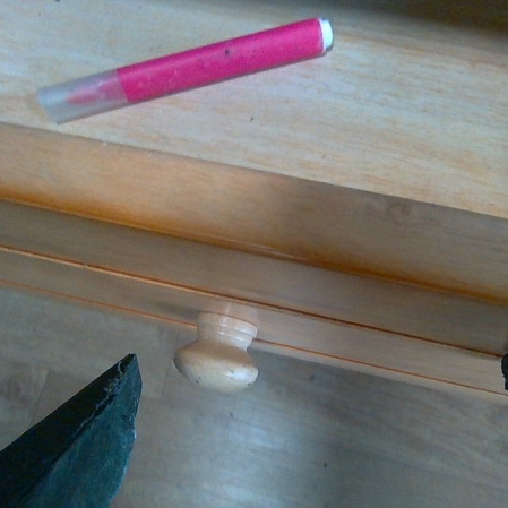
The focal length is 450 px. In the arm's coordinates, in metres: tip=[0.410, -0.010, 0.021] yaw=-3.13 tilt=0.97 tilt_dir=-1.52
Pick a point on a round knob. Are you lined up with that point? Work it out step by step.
Round knob: pixel (217, 354)
Going straight down, the gripper lands at: (306, 452)
Gap right in the image ≈ -0.024 m
Gap up in the image ≈ 0.005 m
Image right, in the arm's axes = (cos(yaw), sin(yaw)) = (cos(-3.13), sin(-3.13)) = (-1.000, -0.012)
Image up, in the arm's axes = (-sin(yaw), cos(yaw)) = (0.012, -1.000)
Move = gap right × image right + gap up × image up = -0.024 × (-1.000, -0.012) + 0.005 × (0.012, -1.000) = (0.024, -0.005) m
Goal = tip + move = (0.410, -0.010) + (0.024, -0.005) = (0.434, -0.015) m
Length of the move = √(0.024² + (-0.005)²) = 0.025 m
Lined up (within 0.02 m)? 0.025 ≥ 0.02, so no
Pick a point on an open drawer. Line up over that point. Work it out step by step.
Open drawer: pixel (393, 231)
Going straight down, the gripper lands at: (306, 452)
Gap right in the image ≈ 0.012 m
Gap up in the image ≈ 0.014 m
Image right, in the arm's axes = (cos(yaw), sin(yaw)) = (cos(-3.13), sin(-3.13)) = (-1.000, -0.012)
Image up, in the arm's axes = (-sin(yaw), cos(yaw)) = (0.012, -1.000)
Move = gap right × image right + gap up × image up = 0.012 × (-1.000, -0.012) + 0.014 × (0.012, -1.000) = (-0.012, -0.014) m
Goal = tip + move = (0.410, -0.010) + (-0.012, -0.014) = (0.398, -0.024) m
Length of the move = √((-0.012)² + (-0.014)²) = 0.018 m
Lined up to begin with (within 0.02 m)? 0.018 < 0.02, so yes
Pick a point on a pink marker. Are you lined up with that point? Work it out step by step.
Pink marker: pixel (200, 68)
Going straight down, the gripper lands at: (306, 452)
Gap right in the image ≈ -0.041 m
Gap up in the image ≈ 0.117 m
Image right, in the arm's axes = (cos(yaw), sin(yaw)) = (cos(-3.13), sin(-3.13)) = (-1.000, -0.012)
Image up, in the arm's axes = (-sin(yaw), cos(yaw)) = (0.012, -1.000)
Move = gap right × image right + gap up × image up = -0.041 × (-1.000, -0.012) + 0.117 × (0.012, -1.000) = (0.042, -0.117) m
Goal = tip + move = (0.410, -0.010) + (0.042, -0.117) = (0.452, -0.127) m
Length of the move = √(0.042² + (-0.117)²) = 0.124 m
Lined up (within 0.02 m)? 0.124 ≥ 0.02, so no
